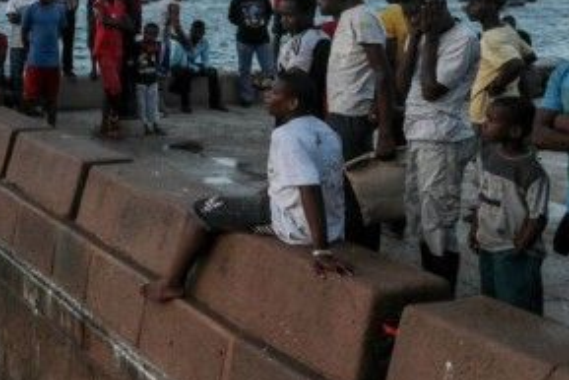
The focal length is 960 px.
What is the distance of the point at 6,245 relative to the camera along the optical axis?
716cm

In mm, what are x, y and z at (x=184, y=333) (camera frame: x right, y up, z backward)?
(-518, -738, -4982)

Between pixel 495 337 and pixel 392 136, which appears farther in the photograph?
pixel 392 136

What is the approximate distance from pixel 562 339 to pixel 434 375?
0.46 m

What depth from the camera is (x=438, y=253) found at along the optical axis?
5.31 meters

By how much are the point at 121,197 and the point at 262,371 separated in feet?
6.22

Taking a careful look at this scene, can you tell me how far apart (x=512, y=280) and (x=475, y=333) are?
126 centimetres

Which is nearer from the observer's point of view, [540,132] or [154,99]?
[540,132]

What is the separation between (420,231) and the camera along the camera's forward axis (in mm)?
5525

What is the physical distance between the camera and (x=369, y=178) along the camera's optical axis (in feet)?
17.9

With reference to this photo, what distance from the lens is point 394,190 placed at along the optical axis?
18.1 ft

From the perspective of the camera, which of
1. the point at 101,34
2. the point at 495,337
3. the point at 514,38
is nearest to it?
the point at 495,337

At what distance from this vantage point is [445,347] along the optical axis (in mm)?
3676

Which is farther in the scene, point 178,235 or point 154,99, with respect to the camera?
point 154,99

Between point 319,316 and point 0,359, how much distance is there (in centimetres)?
390

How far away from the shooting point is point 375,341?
4014 millimetres

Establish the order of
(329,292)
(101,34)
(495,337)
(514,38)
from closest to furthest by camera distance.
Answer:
1. (495,337)
2. (329,292)
3. (514,38)
4. (101,34)

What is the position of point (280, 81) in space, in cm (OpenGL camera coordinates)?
(-2, 49, -442)

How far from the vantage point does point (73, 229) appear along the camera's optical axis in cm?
630

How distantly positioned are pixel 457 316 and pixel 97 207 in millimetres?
3034

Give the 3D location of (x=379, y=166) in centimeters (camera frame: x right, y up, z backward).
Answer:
(52, 14, -553)

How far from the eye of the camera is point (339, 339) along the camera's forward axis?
4117 millimetres

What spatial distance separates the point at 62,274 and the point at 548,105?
3.36 metres
